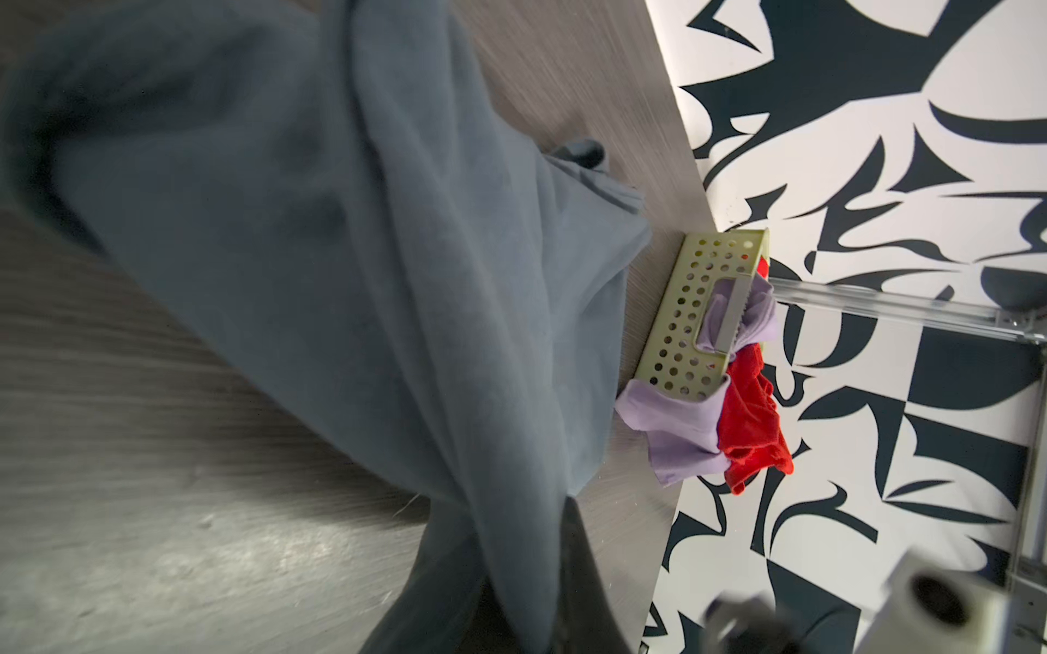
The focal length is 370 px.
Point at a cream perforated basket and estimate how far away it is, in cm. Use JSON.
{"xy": [685, 371], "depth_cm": 36.1}
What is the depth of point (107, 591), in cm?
10.1
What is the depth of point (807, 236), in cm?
57.9
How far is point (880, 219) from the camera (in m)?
0.489
